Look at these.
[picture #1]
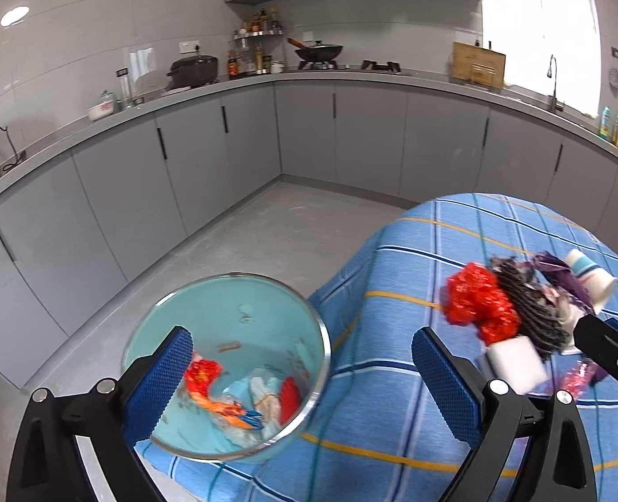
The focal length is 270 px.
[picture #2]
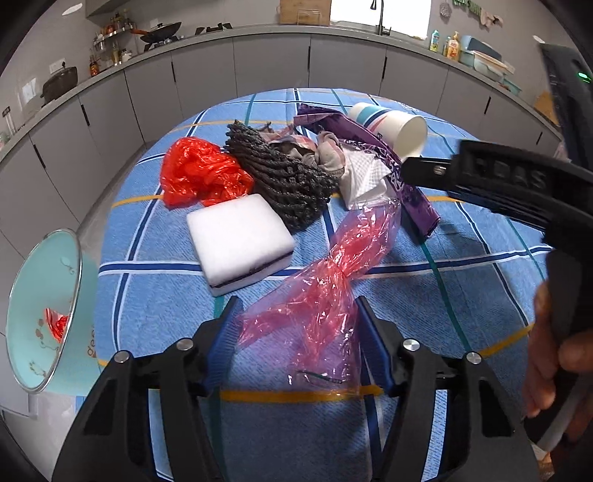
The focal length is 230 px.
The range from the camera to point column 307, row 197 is 155 mm.
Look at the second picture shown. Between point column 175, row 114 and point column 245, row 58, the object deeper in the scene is point column 175, row 114.
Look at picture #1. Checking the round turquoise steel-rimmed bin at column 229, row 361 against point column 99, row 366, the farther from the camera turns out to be point column 99, row 366.
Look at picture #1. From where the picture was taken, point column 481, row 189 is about 1230 mm away.
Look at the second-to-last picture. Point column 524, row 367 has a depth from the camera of 164 mm.
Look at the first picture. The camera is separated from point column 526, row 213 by 398 mm.
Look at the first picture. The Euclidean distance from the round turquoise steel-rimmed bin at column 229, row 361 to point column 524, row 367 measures 403 mm.
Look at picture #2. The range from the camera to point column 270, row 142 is 199 mm.
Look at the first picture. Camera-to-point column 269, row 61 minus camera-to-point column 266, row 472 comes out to 1577 mm.
